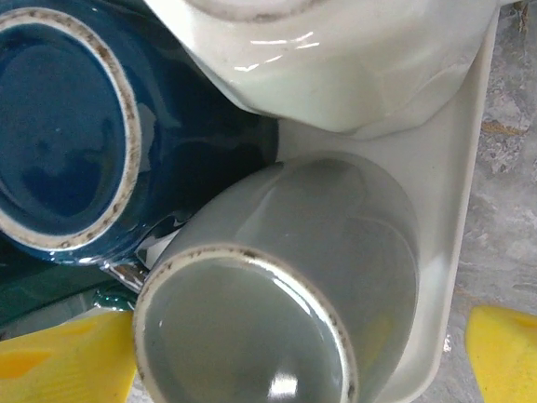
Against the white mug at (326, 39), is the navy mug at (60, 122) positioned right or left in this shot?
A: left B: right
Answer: A
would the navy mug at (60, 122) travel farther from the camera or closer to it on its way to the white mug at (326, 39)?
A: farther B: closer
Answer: B
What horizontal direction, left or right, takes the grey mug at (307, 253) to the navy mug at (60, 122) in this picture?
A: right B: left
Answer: B
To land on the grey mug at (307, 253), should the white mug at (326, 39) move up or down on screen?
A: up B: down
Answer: B
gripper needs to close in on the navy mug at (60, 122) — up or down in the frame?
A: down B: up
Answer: B
